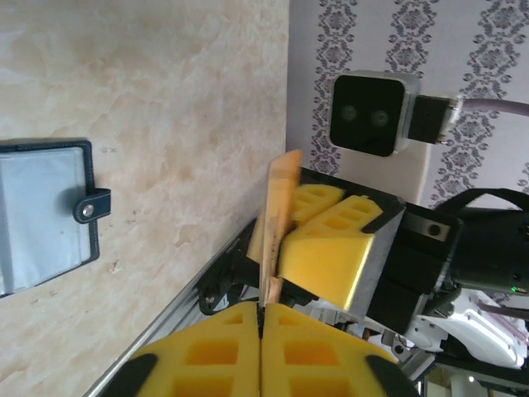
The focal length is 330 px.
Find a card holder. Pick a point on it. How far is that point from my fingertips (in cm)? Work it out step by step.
Where the fingertips would meet: pixel (261, 320), depth: about 9.4 cm
Card holder: pixel (52, 203), depth: about 23.5 cm
Ahead = object depth - fingertip depth = 23.5 - 9.4 = 14.1 cm
Right of the fingertips: about -15.1 cm
Down from the fingertips: about -3.3 cm
Distance = sqrt(ahead^2 + right^2 + down^2) = sqrt(14.1^2 + (-15.1)^2 + (-3.3)^2) = 20.9 cm
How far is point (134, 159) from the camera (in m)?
0.311
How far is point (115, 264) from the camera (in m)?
0.315
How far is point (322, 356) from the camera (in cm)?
7.0
